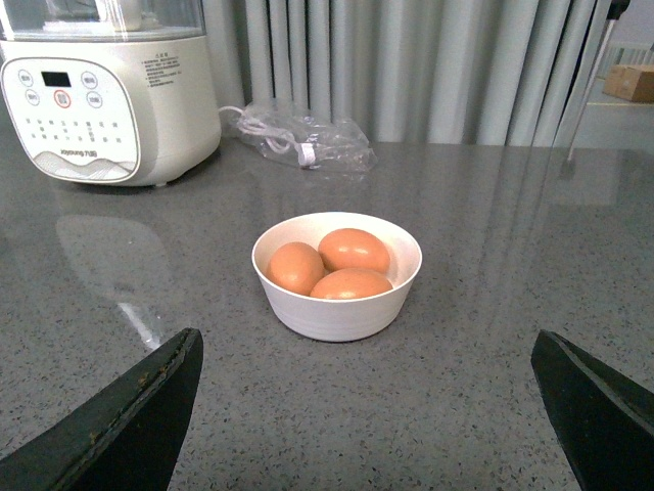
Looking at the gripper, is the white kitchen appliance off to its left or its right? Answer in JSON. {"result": "left"}
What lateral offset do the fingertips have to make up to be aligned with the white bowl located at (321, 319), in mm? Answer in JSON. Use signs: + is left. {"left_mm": 12}
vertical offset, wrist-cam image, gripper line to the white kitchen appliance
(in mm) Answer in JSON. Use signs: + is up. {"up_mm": 8}
